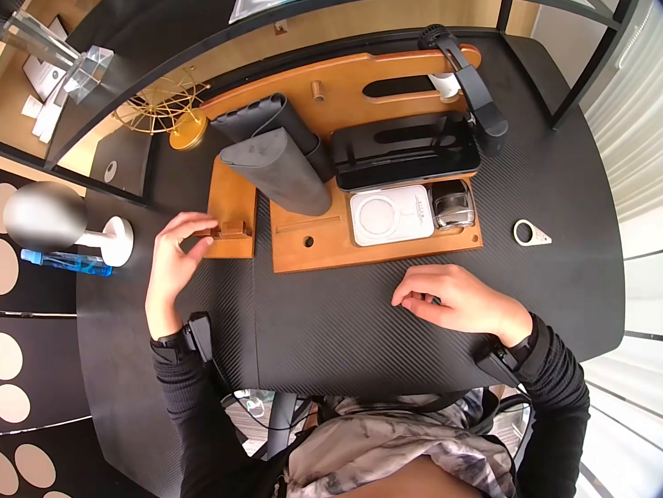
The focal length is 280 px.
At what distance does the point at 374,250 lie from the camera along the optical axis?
329 mm

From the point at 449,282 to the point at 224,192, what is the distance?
0.34m

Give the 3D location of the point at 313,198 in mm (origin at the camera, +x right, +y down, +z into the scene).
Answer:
(-19, -55, 296)

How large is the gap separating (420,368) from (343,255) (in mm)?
214

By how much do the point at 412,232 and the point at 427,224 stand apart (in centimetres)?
2.0

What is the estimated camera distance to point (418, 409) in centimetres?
38.0

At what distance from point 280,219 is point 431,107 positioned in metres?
0.23

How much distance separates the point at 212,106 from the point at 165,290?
0.23 m

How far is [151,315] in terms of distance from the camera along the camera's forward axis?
0.965 ft

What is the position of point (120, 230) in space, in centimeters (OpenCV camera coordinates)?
(-42.4, -3.7, 43.4)

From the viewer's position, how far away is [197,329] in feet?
1.07

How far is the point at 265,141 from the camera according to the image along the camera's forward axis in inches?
7.91

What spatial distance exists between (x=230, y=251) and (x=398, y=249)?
0.777ft

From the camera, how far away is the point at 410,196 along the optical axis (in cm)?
31.7

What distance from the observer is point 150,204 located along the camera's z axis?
466 millimetres

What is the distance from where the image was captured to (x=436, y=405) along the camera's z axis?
383mm

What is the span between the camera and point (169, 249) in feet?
0.98

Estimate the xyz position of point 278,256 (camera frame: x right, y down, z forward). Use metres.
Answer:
(-0.069, 0.010, 0.356)
